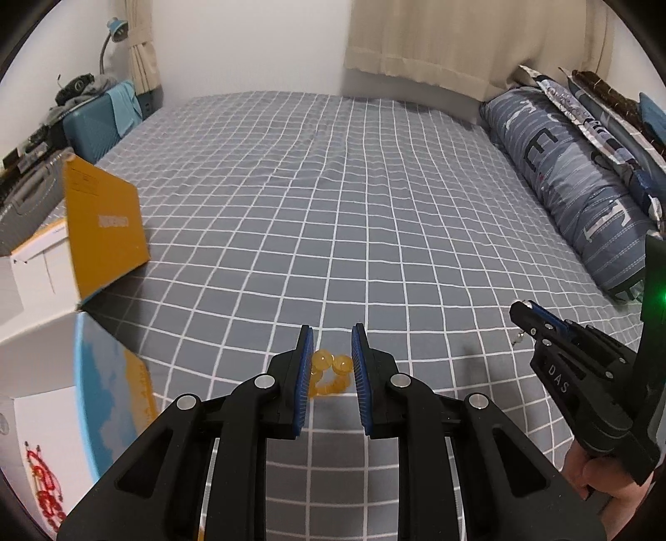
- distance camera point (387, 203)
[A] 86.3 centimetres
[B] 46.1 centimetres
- B
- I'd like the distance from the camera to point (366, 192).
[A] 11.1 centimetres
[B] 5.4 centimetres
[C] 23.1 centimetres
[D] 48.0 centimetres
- D
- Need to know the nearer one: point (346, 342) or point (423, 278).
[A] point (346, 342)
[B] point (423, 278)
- A
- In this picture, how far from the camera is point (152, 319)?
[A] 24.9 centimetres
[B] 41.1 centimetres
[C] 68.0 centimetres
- A
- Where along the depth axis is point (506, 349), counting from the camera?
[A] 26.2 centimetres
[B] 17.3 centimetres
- A
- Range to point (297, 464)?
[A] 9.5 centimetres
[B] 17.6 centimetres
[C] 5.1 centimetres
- B
